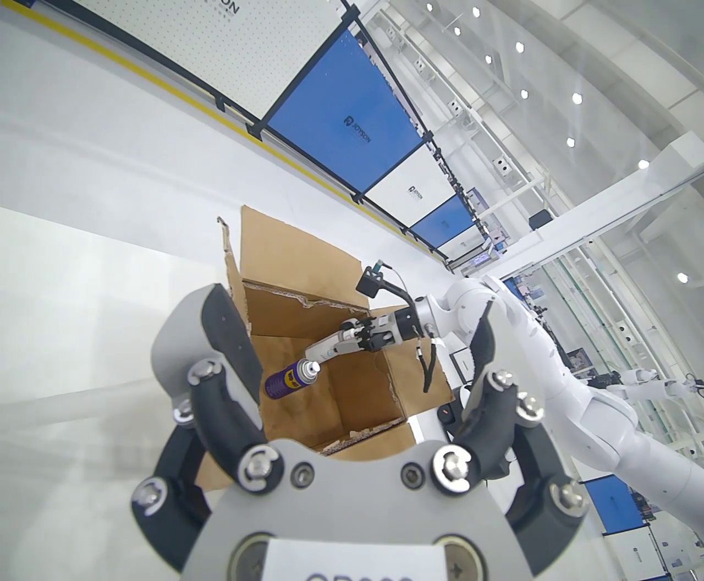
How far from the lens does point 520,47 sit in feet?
14.84

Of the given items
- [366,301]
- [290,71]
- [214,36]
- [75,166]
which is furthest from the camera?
[290,71]

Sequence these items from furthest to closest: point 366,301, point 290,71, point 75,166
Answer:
point 290,71, point 75,166, point 366,301

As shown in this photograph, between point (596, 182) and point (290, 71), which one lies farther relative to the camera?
point (596, 182)

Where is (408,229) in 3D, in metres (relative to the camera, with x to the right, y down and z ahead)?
(0.832, -0.992, 4.284)

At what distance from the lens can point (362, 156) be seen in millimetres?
2794

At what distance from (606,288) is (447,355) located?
490.7 centimetres

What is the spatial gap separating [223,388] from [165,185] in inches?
63.39

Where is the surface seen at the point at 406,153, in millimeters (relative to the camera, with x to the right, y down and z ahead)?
(555, -1545, 2938)

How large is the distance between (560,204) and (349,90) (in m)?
5.42

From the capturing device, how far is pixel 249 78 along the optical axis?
1839mm

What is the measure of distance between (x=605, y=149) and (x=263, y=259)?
657.5cm

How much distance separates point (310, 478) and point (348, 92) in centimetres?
271.4

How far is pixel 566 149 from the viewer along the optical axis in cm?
508.5

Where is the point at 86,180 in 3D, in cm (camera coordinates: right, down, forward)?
(-108.4, -43.9, 97.5)

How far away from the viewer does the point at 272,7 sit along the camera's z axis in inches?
59.70

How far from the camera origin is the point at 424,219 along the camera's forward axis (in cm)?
414.9

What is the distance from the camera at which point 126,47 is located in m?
1.46

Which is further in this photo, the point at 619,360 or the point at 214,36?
the point at 619,360

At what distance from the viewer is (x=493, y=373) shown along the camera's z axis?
8.4cm

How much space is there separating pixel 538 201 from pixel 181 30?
6.49m

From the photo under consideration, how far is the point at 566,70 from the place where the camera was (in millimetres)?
4112
